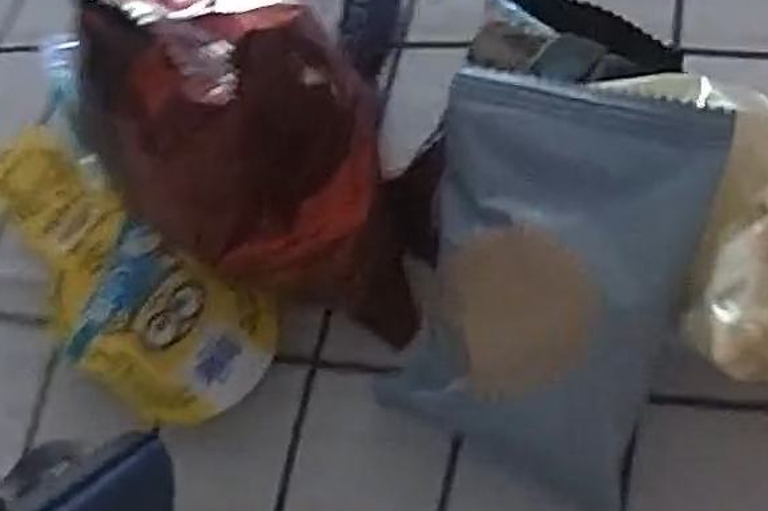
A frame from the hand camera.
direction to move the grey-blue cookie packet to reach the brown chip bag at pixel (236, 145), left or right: left
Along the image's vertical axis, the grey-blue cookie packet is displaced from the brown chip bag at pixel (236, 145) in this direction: down.
